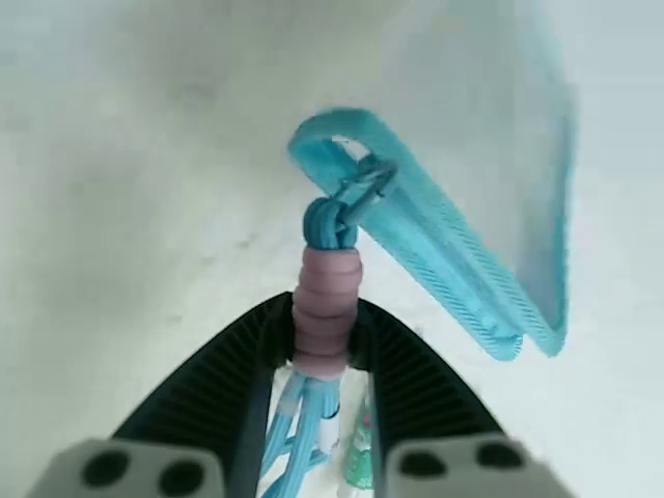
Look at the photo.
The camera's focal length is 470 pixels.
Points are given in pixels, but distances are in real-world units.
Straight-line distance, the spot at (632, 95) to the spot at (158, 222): 0.321 meters.
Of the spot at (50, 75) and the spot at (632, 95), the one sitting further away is the spot at (632, 95).
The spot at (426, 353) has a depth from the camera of 0.114 meters.
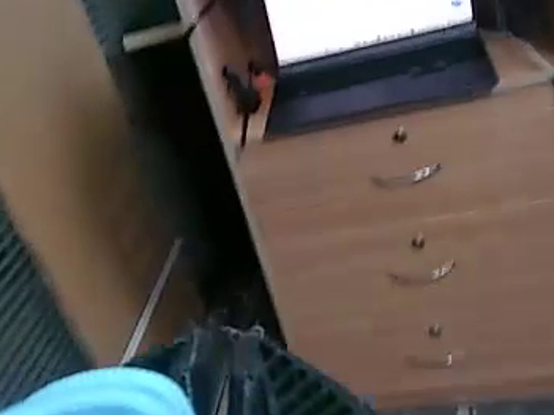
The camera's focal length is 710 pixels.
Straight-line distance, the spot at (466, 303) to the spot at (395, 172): 0.300 meters.
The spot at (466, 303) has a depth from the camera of 1.305 meters.
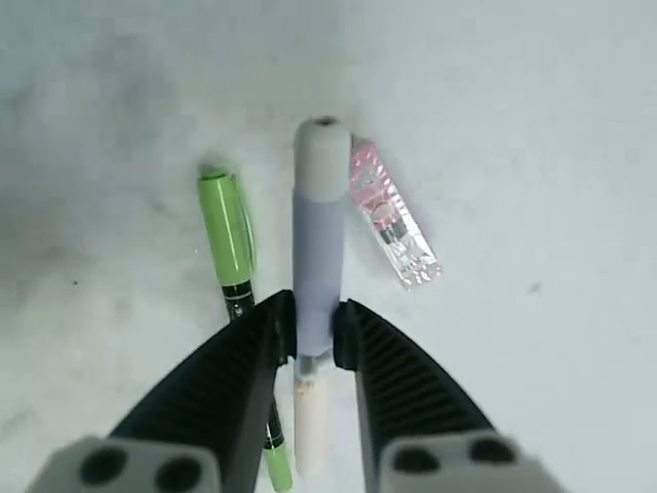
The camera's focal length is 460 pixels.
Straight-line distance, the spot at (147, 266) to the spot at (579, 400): 0.209 meters.
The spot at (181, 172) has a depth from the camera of 0.165 meters.
